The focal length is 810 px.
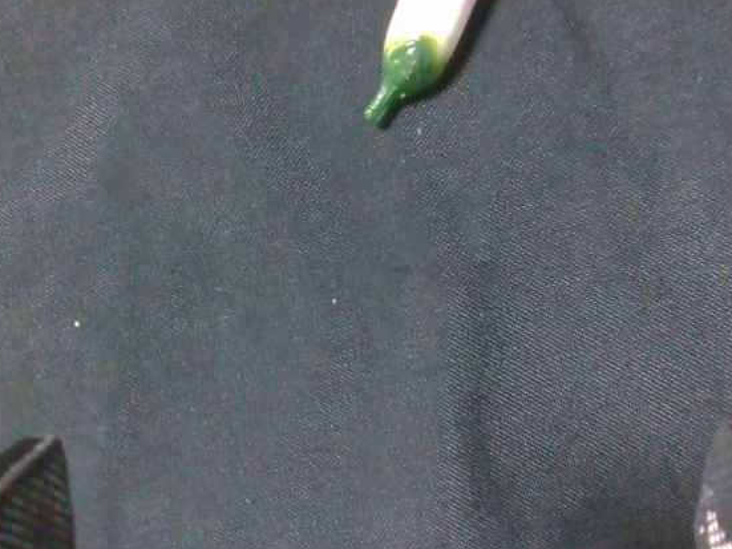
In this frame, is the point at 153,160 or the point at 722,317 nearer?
the point at 722,317

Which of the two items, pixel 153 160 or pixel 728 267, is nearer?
pixel 728 267

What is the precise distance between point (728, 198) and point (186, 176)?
248 mm

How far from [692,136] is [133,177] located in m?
0.261

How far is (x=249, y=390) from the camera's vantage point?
1.269 ft

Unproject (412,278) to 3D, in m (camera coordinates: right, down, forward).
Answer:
(0.022, 0.002, 0.377)

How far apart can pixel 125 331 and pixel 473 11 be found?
0.225 metres

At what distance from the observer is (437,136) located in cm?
37.7

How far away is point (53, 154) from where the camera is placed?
40.5 centimetres

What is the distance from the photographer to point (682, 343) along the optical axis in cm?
35.8

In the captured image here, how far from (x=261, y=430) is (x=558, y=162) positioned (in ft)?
0.611

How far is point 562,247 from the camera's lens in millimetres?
368

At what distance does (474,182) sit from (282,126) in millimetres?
96

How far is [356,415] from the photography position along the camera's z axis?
379mm

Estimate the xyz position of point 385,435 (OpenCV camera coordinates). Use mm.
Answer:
(9, 75, 377)

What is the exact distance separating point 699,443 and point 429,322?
12.7 centimetres

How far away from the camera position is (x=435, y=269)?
37.5 cm

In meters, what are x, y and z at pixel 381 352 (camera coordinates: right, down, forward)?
(0.007, 0.037, 0.378)

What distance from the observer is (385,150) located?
380 mm

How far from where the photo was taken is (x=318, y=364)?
382 mm
